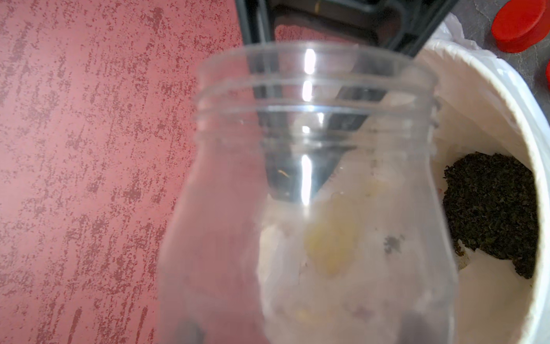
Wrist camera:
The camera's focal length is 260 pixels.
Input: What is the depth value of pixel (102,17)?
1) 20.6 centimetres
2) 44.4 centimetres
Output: 2
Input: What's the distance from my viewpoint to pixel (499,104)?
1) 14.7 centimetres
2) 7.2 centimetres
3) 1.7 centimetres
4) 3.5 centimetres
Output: 1
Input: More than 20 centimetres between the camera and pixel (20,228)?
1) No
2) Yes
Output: 2
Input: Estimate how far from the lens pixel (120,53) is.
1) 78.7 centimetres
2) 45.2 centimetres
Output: 2
